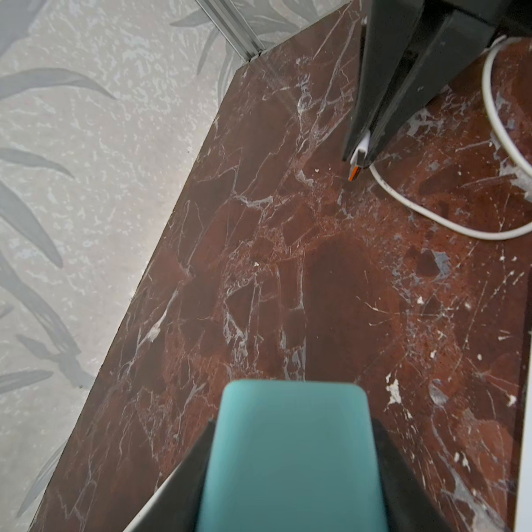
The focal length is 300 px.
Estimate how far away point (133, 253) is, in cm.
47.0
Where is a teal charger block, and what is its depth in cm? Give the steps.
Location: (292, 475)
Edges: (209, 456), (376, 456)
Size in pixels = 376 - 209 = 167 px
Physical size ≈ 4.0 cm
Distance from the camera = focal length × physical size / size in pixels = 300 × 4.0 / 167 = 7.2 cm
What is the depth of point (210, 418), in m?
0.247
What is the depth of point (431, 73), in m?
0.134
